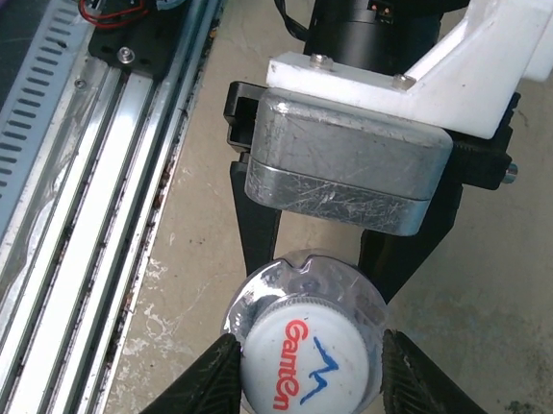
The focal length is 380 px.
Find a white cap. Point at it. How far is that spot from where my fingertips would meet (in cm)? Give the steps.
Where the fingertips would meet: pixel (313, 351), depth: about 9.6 cm
White cap: pixel (306, 368), depth: about 8.8 cm
Forward = object depth - fingertip depth = 8.8 - 9.6 = -0.8 cm
Right of the fingertips: about -0.2 cm
Down from the fingertips: about 0.1 cm
Distance = sqrt(forward^2 + right^2 + down^2) = sqrt((-0.8)^2 + (-0.2)^2 + 0.1^2) = 0.8 cm
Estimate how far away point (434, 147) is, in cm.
7.5
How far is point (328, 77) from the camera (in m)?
0.078
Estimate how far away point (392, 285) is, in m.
0.154
